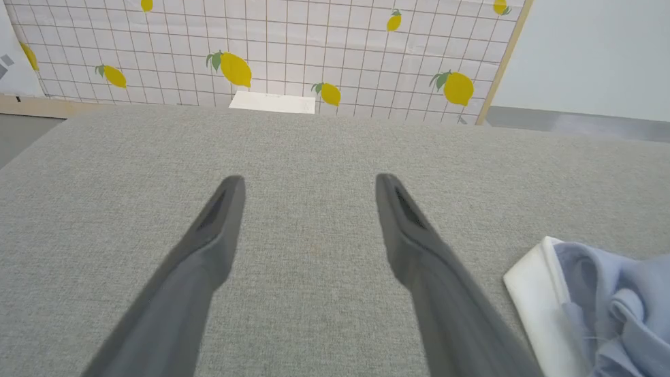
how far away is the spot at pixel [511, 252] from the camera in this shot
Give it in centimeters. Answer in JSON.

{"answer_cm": 25.6}

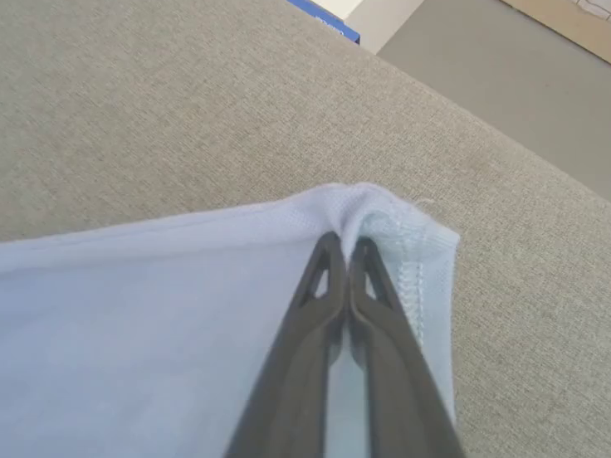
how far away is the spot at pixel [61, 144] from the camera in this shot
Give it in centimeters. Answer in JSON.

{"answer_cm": 22.6}

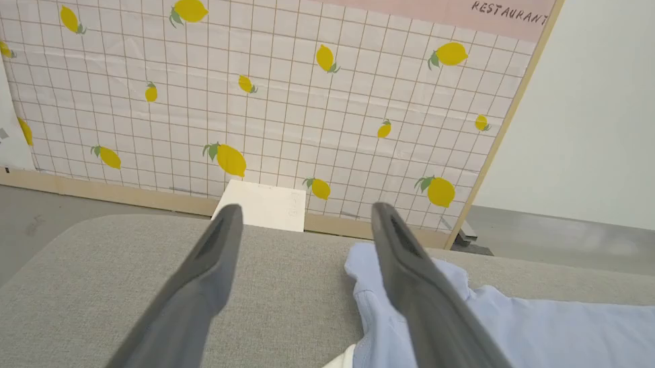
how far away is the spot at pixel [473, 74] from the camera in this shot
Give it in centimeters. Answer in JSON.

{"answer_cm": 80.4}

